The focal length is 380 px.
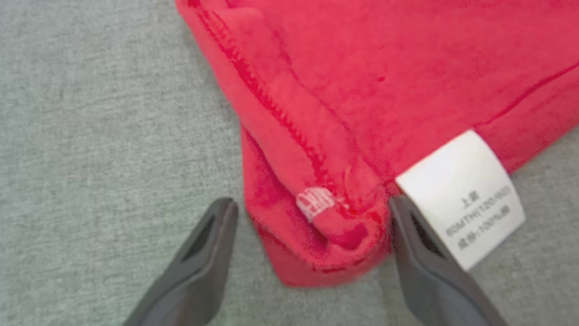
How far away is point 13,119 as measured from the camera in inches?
4.70

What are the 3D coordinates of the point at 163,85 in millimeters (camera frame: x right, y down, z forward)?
(-40, -24, 119)

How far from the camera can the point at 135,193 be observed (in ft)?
0.351

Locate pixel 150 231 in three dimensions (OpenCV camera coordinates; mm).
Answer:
(-38, 18, 103)

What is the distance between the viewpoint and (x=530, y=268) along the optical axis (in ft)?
0.305

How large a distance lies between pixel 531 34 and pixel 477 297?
0.300ft

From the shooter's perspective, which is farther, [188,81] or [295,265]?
[188,81]

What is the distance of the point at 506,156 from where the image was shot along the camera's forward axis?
102 millimetres

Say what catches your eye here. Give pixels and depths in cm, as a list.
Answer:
- care label (464, 196): 9.5 cm

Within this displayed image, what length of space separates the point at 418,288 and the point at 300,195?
3.5 centimetres

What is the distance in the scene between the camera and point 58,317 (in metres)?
0.098

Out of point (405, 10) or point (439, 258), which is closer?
point (439, 258)

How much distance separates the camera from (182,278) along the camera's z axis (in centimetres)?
7.5

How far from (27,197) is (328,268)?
0.087 meters

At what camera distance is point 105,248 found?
0.338 feet

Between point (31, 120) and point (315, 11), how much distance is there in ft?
0.317

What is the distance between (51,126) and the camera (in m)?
0.117
